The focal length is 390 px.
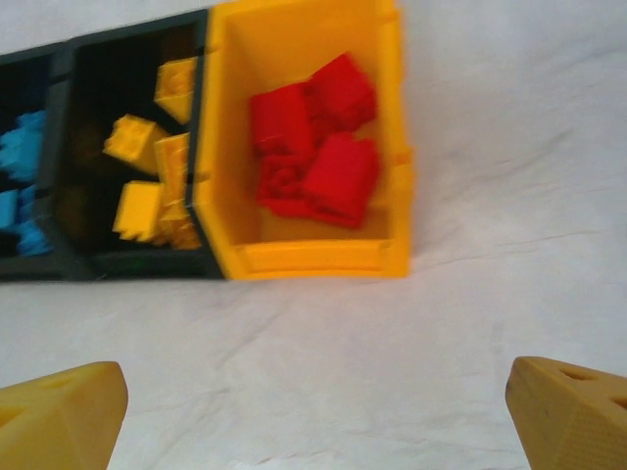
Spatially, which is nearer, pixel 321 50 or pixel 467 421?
pixel 467 421

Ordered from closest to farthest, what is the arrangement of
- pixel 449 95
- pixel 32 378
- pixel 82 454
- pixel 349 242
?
pixel 82 454
pixel 349 242
pixel 449 95
pixel 32 378

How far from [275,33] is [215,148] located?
0.099 m

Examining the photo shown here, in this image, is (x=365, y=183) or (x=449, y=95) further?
(x=449, y=95)

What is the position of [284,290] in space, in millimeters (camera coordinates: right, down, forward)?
(-18, 40, 284)

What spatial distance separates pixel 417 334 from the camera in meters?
0.254

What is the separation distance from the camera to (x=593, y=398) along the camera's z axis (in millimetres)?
69

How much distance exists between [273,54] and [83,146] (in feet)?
0.519

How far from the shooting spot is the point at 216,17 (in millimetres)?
254

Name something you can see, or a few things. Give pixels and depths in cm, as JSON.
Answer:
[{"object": "yellow-orange bin", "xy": [313, 258], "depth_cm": 24.2}]

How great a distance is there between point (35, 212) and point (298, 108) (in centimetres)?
19.1

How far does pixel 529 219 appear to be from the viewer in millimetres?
252

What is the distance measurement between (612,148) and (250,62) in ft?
0.839

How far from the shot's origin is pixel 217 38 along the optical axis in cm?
25.0

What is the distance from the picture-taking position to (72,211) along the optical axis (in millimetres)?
275

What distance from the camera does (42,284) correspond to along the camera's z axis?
344 millimetres

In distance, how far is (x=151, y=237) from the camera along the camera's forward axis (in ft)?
0.951

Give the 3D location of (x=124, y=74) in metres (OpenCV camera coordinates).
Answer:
(-0.151, -0.132, 0.313)
